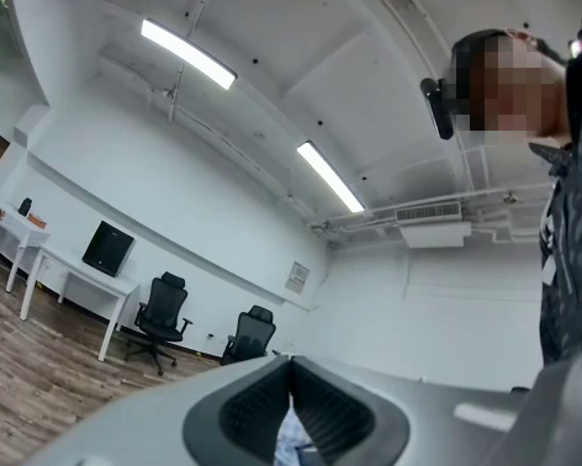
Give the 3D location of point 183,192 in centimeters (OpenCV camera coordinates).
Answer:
(-155.8, -62.4, 249.8)

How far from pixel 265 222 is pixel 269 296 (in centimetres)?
133.3

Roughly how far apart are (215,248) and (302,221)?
1.841 metres

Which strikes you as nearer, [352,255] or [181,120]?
[181,120]

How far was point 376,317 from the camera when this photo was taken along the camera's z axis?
263.5cm

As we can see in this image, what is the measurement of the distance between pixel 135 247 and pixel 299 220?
9.348 ft

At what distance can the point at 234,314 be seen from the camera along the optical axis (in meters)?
2.758

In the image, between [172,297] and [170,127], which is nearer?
[172,297]

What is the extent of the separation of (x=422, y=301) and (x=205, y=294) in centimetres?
326.0

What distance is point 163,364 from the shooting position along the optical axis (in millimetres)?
1573

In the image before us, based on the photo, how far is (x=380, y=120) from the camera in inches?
76.81

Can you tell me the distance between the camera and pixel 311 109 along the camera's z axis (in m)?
2.150

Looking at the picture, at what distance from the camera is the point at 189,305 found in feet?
7.787

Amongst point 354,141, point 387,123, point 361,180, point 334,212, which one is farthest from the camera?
point 334,212

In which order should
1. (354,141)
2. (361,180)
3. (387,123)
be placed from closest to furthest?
(387,123) < (354,141) < (361,180)

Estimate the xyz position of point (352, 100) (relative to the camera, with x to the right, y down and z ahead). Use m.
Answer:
(0.682, -1.516, 1.888)

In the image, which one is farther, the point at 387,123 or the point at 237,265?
the point at 237,265

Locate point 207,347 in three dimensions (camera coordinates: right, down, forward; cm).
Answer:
(-131.3, 175.5, 240.3)

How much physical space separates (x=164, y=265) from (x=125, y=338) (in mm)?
1119

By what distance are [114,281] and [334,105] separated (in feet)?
10.011

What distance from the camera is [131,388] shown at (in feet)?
2.972

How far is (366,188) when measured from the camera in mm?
2895

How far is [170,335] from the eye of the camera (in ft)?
5.310
